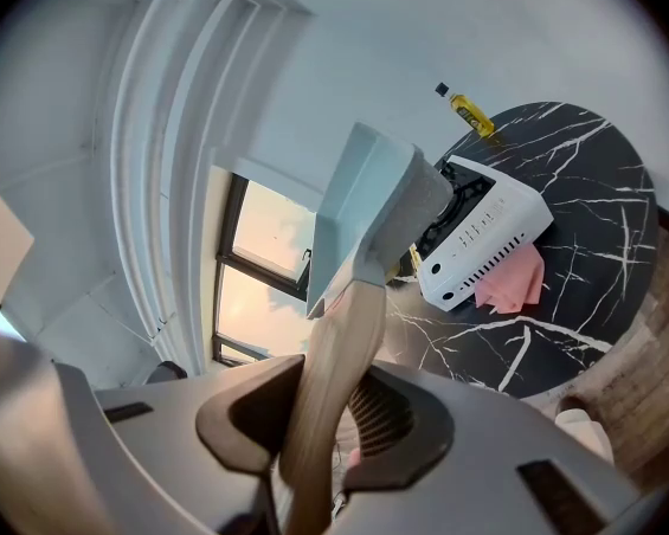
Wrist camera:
> Looking at this photo, what's the depth of the white stove at <481, 232> in inches? Digits only.
9.8
> Compute the depth of the handle at <333, 375> in camera coordinates. I need it in inches. Digits only.
3.0
> Measure how much further back the surface at <274, 279> is relative to the surface at <442, 260>. I need it in inches. Digits only.
56.6
> Need depth of the surface at <476, 373> from the camera. I need it in inches. Digits only.
8.8
> If I drew a straight line from the white stove at <481, 232> to the handle at <333, 375>, how long would it be in inches? Digits only.
12.5
> Distance between the surface at <476, 373> and the surface at <379, 108> please
I need it in inches. Digits only.
45.0
> Work out how far the surface at <274, 279> is from the surface at <166, 243>. I need it in inches. Digits only.
40.5
> Taking depth into account, what's the distance between the surface at <278, 352> and the surface at <477, 225> in inches? Digits only.
117.3
